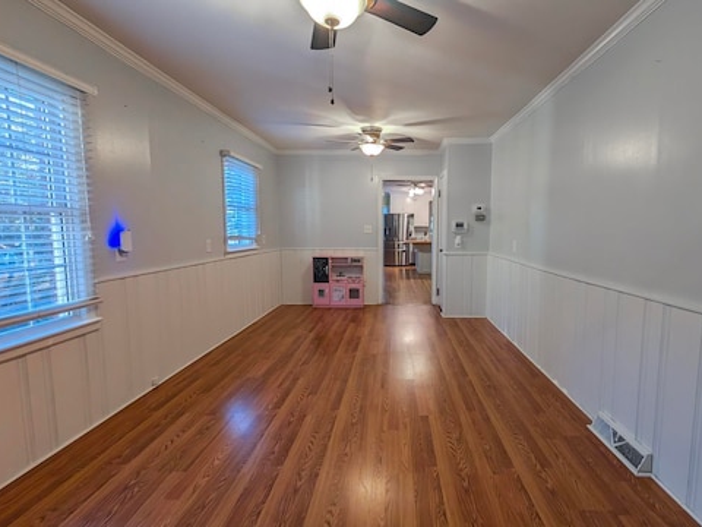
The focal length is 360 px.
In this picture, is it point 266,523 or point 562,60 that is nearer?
point 266,523

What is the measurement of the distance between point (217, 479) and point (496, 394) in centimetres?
206

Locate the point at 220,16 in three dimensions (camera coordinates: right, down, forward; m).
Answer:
(-0.78, -1.48, 2.23)

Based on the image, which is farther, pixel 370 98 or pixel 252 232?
pixel 252 232

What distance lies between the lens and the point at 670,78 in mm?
1748

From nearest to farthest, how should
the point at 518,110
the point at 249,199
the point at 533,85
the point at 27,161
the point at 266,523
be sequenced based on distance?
the point at 266,523 → the point at 27,161 → the point at 533,85 → the point at 518,110 → the point at 249,199

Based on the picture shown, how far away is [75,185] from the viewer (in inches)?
92.8

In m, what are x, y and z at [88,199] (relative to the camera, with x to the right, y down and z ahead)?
(-1.68, -0.41, 2.43)

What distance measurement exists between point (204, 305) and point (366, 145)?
8.65 feet

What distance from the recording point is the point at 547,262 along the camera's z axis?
124 inches

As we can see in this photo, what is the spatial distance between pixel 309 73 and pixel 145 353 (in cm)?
260

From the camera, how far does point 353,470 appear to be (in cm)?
199

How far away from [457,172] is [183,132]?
346 centimetres

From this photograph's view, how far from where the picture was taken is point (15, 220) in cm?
204

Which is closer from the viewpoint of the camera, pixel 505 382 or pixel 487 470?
pixel 487 470

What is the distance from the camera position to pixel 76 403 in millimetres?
2353

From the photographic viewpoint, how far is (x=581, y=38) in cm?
231

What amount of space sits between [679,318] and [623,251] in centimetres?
55

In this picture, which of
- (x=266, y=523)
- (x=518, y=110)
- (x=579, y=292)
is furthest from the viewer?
(x=518, y=110)

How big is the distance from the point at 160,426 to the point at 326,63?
112 inches

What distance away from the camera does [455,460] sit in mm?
2050

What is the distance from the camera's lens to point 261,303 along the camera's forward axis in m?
5.45

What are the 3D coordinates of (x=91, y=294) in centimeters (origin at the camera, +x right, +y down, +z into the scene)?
(-168, 20, 246)
